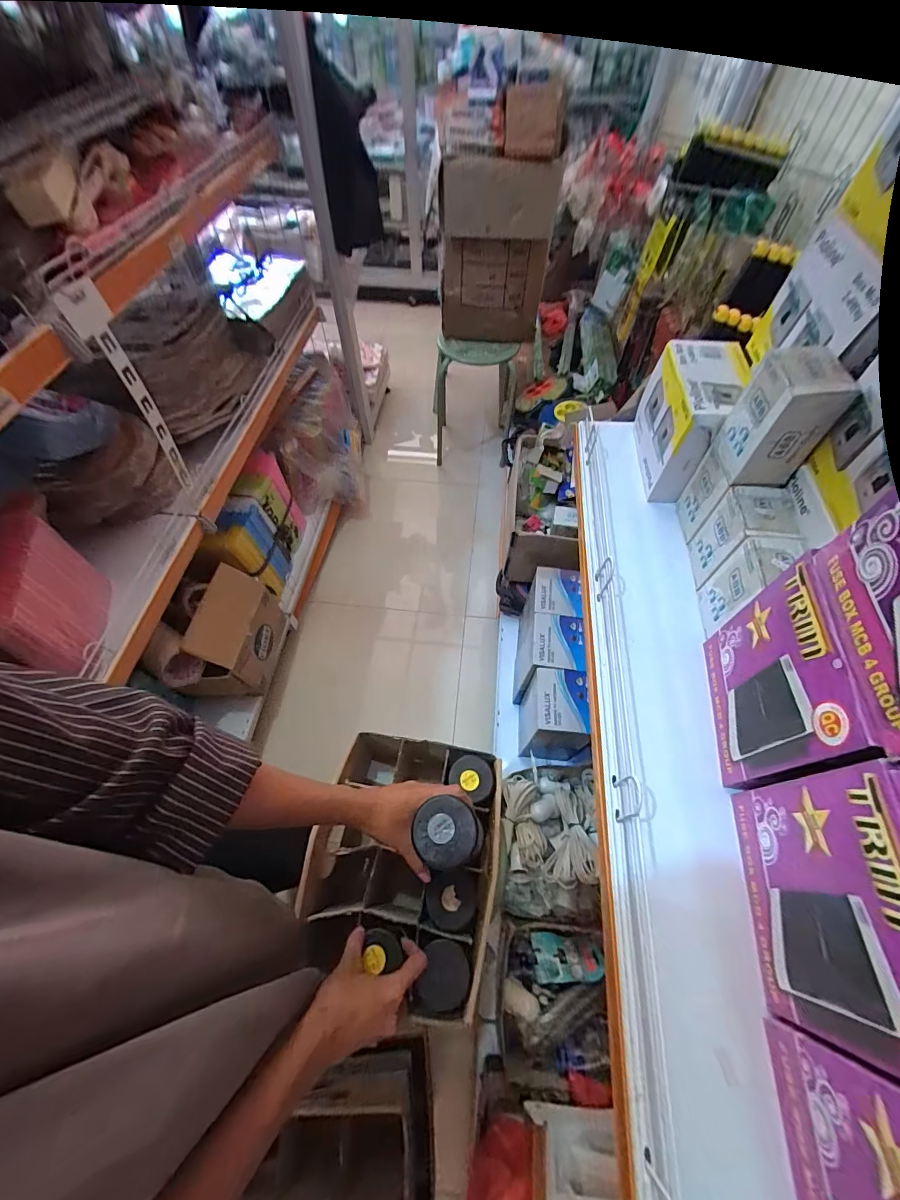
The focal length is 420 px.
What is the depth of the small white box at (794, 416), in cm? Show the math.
Edge pixels: (834, 356), (728, 483)
Actual size ≈ 17.0 cm
Size in the image = √((834 - 728)² + (483 - 356)²) = 165 px
Distance = focal length × actual size / size in the image = 420 × 17.0 / 165 = 43.3 cm
